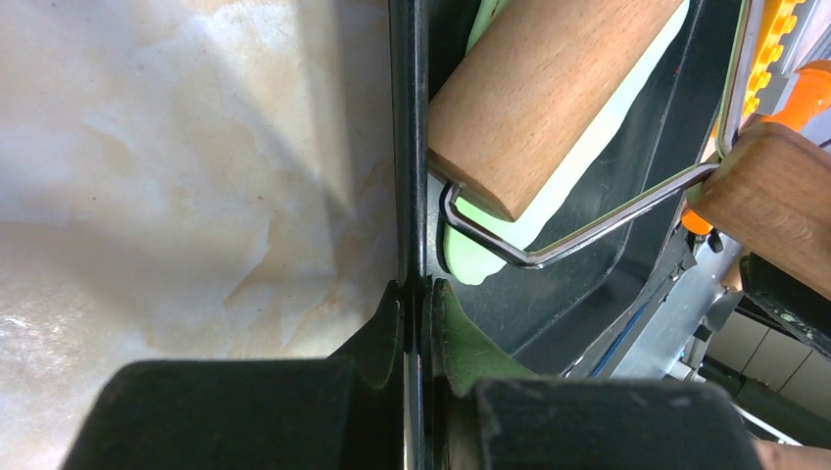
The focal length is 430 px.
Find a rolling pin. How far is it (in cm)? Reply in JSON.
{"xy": [520, 98], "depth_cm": 10.5}
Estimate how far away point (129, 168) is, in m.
0.085
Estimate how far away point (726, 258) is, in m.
0.684
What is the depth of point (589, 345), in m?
0.282
